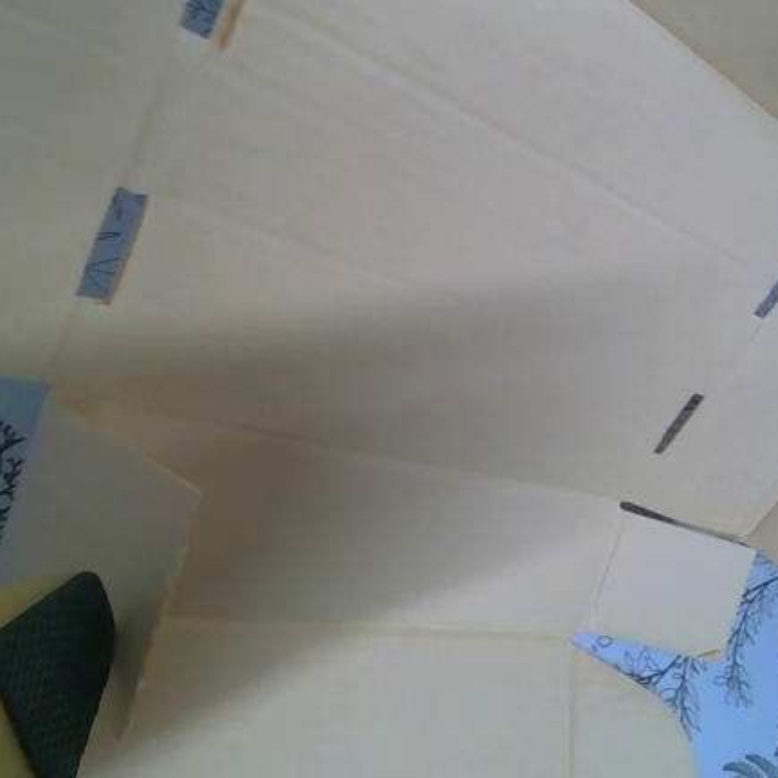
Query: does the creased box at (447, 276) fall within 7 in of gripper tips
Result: Yes
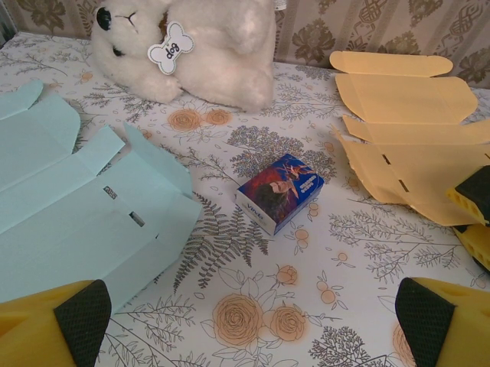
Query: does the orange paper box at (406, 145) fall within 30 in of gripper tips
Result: Yes
